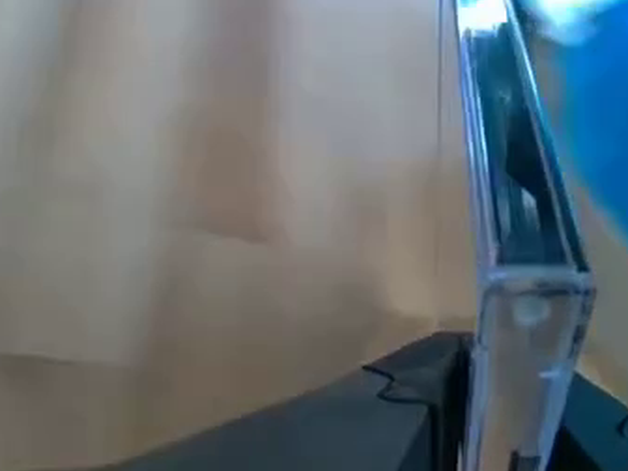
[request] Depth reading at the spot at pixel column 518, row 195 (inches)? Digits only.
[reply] 2.4
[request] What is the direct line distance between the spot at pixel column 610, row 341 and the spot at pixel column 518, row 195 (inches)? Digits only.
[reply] 9.2
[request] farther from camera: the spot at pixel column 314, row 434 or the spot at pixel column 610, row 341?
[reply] spot at pixel column 610, row 341
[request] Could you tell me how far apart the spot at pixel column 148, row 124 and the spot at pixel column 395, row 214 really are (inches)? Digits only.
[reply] 4.0
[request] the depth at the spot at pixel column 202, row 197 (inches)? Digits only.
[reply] 8.7
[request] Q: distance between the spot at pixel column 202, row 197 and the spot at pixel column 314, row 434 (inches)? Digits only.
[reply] 6.6
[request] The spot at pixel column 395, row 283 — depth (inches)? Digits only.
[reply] 9.4
